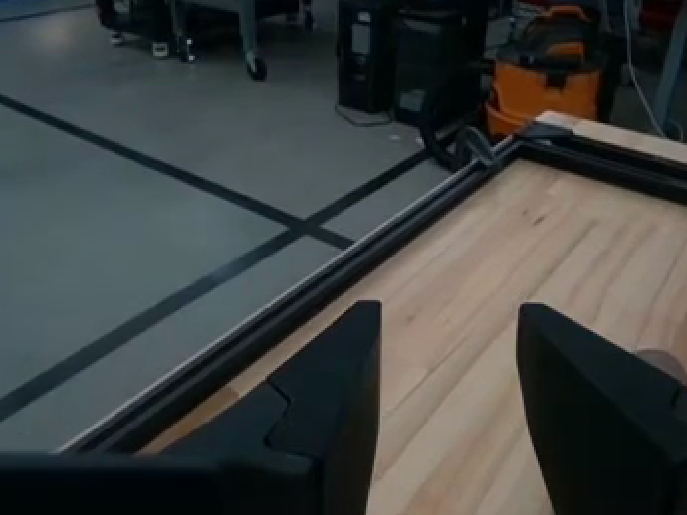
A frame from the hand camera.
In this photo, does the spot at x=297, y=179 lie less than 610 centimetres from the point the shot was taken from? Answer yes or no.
yes
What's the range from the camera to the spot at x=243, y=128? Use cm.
Its depth is about 317.0 centimetres.
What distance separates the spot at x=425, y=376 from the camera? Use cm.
Depth: 46.9 centimetres.
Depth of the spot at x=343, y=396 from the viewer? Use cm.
7.1 centimetres or so.
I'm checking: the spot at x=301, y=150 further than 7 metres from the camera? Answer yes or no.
no
